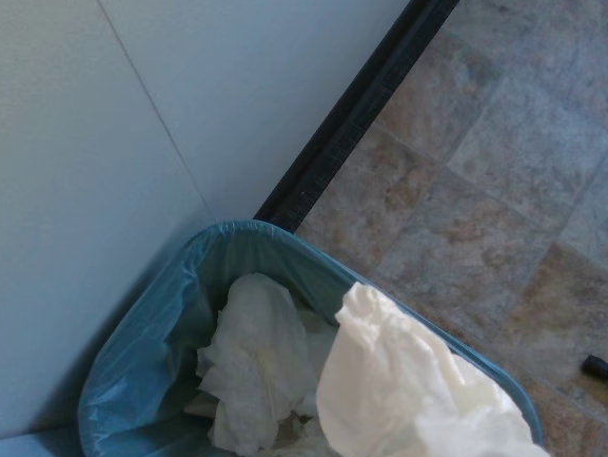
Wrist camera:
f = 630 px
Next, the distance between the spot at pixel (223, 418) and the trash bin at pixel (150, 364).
16.4 cm
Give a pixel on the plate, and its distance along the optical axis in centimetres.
Not in this picture
